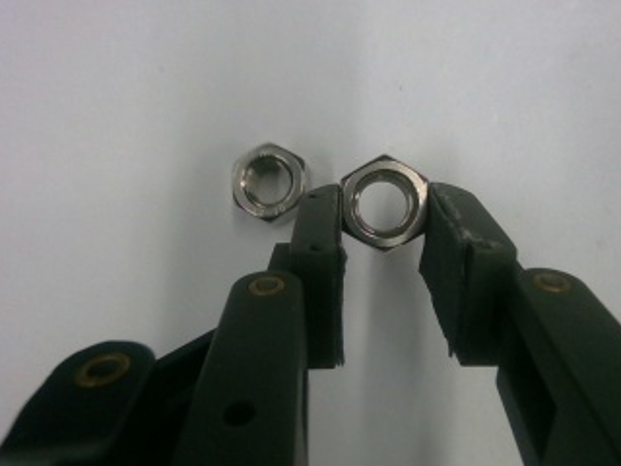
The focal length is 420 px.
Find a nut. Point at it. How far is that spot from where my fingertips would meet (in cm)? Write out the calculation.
Where the fingertips would meet: at (387, 257), depth ≈ 11.2 cm
Nut: at (385, 169), depth ≈ 10.9 cm
Forward = object depth − fingertip depth = 10.9 − 11.2 = -0.3 cm
Right of the fingertips ≈ -0.1 cm
Down from the fingertips ≈ -2.3 cm
Distance = √(forward² + right² + down²) = √((-0.3)² + (-0.1)² + (-2.3)²) = 2.3 cm
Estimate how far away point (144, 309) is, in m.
0.127
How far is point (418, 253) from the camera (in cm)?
12.6
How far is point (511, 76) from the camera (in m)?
0.130
